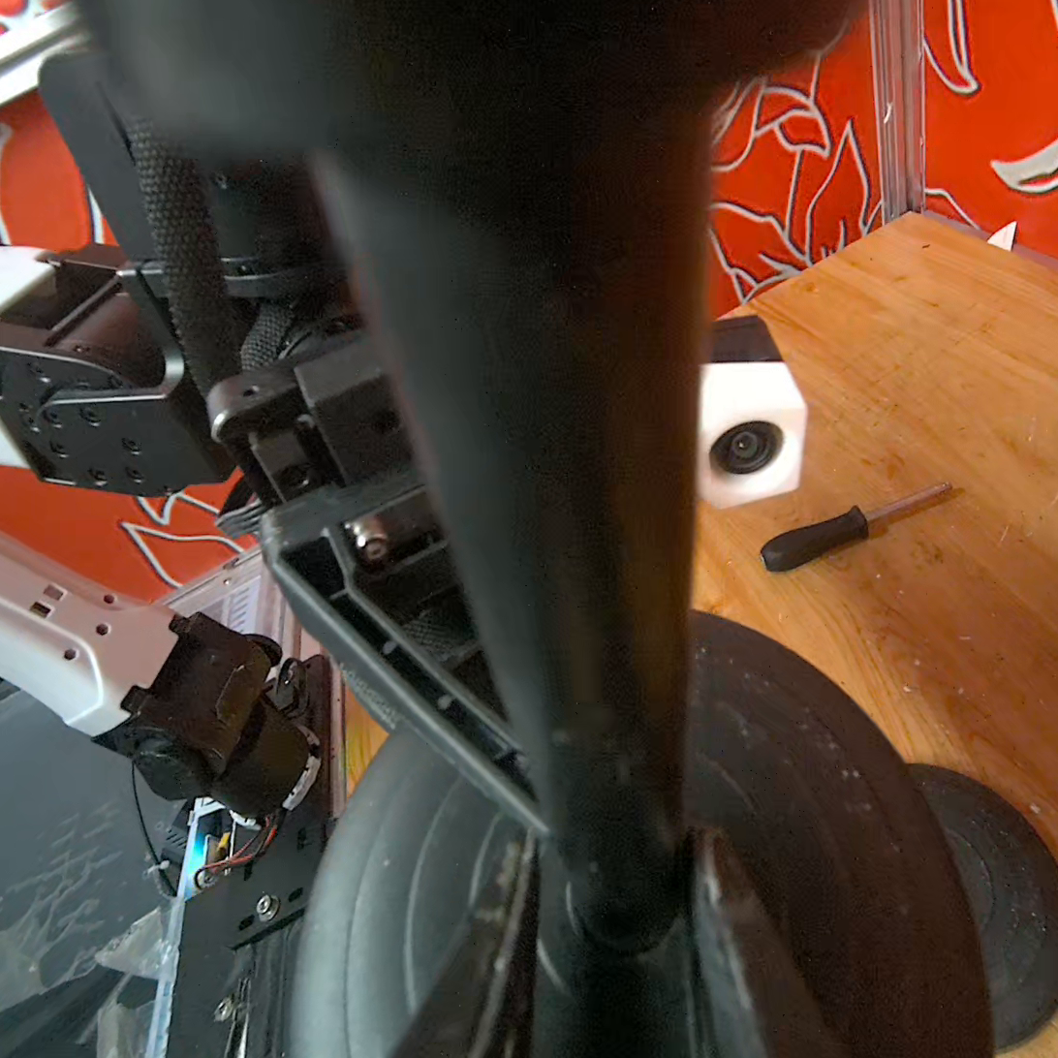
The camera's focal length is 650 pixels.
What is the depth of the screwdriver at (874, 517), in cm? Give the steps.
Real size ≈ 14.4 cm
Opposite edges: (762, 560), (952, 488)
Size in pixels = √((952 - 762)² + (560 - 488)²) = 203 px
Depth = focal length · real size / size in pixels = 650 · 14.4 / 203 = 46.1 cm
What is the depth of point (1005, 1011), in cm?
27.1
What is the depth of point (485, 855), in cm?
11.4
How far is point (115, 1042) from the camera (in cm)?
40.2
